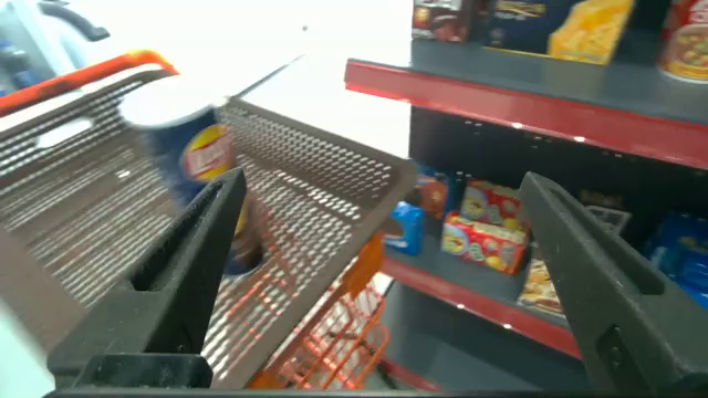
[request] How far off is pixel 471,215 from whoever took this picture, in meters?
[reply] 0.754 m
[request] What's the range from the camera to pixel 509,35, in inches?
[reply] 19.1 in
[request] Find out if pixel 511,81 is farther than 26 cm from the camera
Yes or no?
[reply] yes
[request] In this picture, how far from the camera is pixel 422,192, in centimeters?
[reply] 76.3 cm
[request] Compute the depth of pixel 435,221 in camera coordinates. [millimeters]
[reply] 748 mm
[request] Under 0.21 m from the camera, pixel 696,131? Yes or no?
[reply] no
